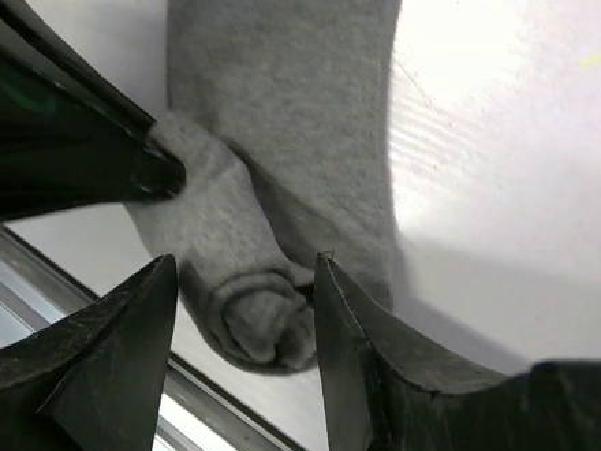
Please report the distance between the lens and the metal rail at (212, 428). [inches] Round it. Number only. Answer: 8
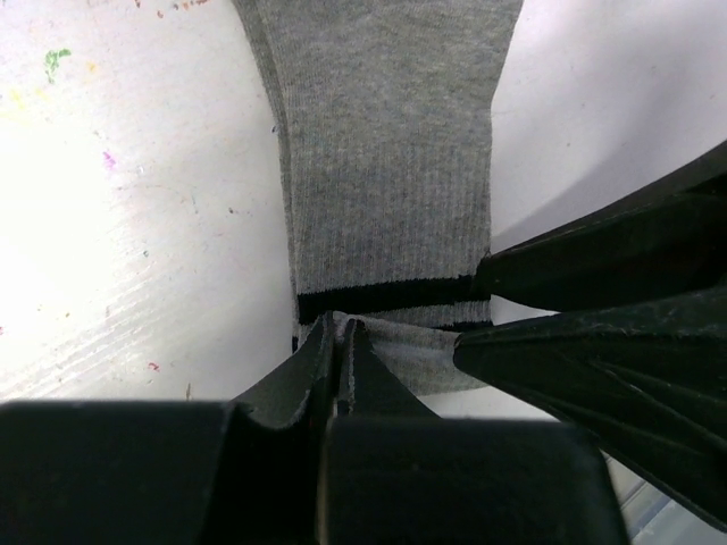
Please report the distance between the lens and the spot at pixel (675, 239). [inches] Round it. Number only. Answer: 5
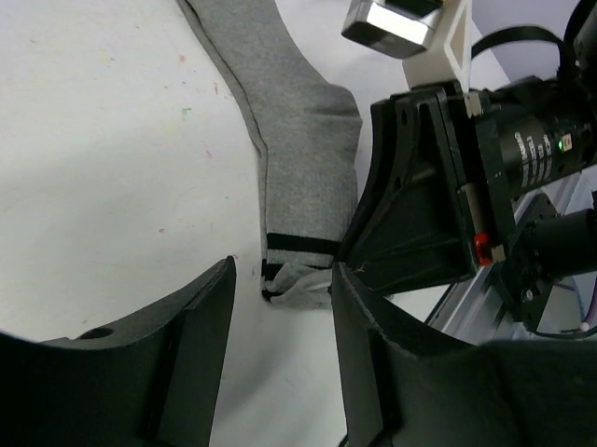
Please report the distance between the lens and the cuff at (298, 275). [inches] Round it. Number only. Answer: 9
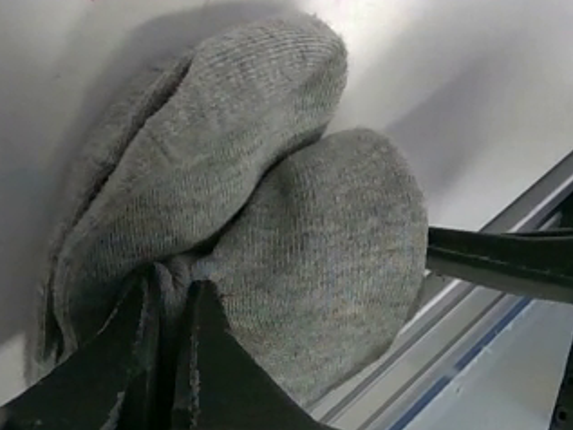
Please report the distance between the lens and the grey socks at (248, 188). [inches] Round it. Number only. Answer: 6
